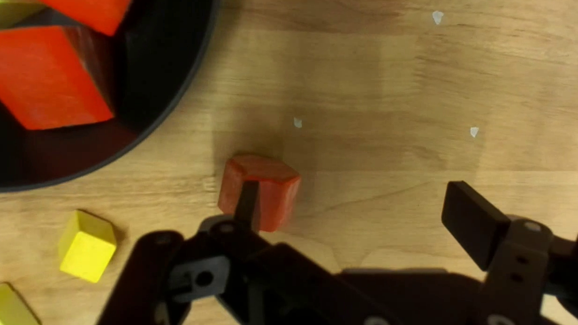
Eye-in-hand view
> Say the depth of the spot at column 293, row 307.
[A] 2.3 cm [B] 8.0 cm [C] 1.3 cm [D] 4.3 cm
[B]
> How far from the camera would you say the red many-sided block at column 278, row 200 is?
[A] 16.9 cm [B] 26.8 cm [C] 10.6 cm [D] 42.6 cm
[A]
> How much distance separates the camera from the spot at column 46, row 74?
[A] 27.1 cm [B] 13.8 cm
[B]
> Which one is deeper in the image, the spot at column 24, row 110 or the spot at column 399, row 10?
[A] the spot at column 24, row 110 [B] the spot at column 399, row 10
[B]
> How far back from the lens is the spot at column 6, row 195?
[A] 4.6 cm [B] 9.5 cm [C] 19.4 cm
[C]
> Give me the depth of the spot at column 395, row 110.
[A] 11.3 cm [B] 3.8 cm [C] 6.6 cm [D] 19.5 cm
[D]
